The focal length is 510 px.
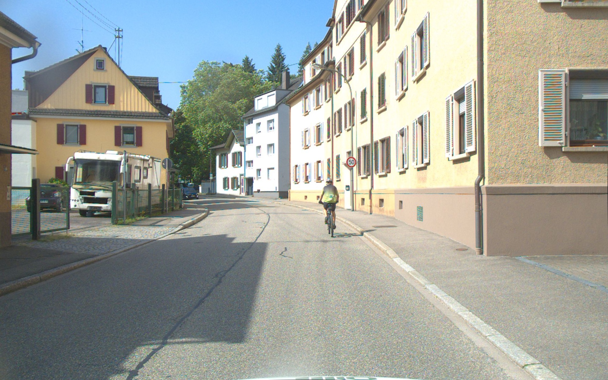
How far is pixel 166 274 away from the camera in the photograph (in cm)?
946

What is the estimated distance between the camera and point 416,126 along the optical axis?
57.3 ft

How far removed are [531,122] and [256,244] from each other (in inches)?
290

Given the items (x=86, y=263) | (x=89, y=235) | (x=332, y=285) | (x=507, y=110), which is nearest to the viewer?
(x=332, y=285)

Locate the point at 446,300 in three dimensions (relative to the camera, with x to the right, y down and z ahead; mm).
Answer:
(1888, 1477, 6992)

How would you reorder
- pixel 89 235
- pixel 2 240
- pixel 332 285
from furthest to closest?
1. pixel 89 235
2. pixel 2 240
3. pixel 332 285

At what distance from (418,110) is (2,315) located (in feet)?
45.2

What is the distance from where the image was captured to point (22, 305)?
24.9 ft

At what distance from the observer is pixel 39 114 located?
110ft

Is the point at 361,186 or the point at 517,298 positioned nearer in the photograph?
the point at 517,298

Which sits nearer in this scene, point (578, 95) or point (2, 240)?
point (578, 95)

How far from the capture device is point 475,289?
7.71m

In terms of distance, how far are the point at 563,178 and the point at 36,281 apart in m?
10.5

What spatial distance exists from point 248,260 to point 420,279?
379cm

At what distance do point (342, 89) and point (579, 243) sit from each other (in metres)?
23.8

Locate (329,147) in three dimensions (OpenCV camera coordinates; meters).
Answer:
(1.51, -2.76, 37.87)

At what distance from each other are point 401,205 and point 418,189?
330cm

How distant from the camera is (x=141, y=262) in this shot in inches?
459

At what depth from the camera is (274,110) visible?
6168cm

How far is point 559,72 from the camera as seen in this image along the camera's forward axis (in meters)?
10.6

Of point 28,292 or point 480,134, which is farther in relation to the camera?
point 480,134

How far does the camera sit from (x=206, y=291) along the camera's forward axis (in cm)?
760

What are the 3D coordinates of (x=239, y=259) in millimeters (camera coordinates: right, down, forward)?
(-1507, 1494, 11102)
